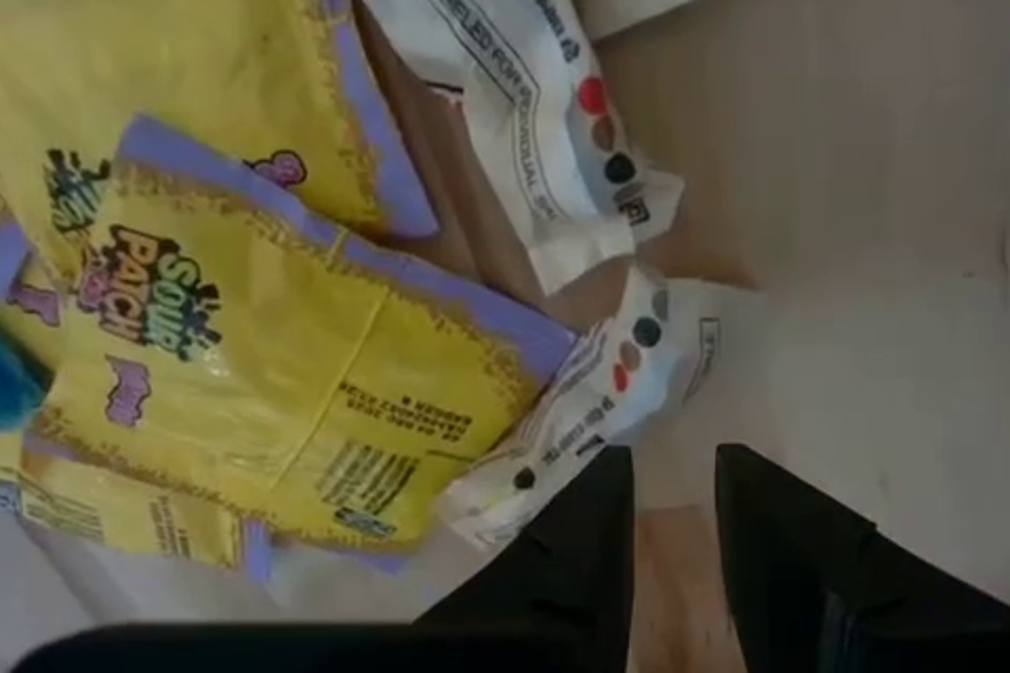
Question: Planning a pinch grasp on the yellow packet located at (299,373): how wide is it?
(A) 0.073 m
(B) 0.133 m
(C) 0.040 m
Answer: A

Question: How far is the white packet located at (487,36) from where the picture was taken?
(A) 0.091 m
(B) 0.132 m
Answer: A

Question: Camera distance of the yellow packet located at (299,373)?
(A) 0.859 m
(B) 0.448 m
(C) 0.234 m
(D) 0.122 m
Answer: D

